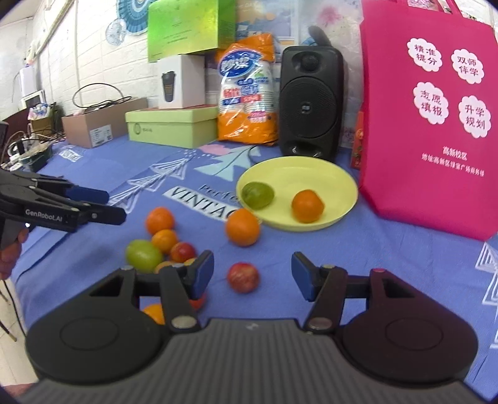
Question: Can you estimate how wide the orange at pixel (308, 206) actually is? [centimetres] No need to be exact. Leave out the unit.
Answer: 4

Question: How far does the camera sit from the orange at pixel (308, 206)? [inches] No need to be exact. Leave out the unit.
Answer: 11

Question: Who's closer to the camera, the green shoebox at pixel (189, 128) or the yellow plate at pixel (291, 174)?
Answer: yellow plate

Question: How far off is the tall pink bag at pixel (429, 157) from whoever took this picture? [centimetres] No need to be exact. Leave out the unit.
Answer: 26

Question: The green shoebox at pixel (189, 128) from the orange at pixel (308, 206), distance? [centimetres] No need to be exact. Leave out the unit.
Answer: 35

